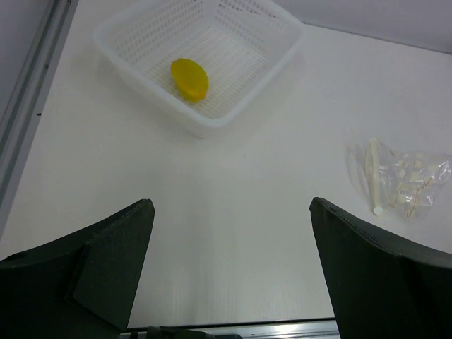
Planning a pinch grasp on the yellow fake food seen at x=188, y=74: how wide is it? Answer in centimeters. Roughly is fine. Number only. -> 6
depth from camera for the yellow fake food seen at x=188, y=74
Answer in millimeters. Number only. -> 502
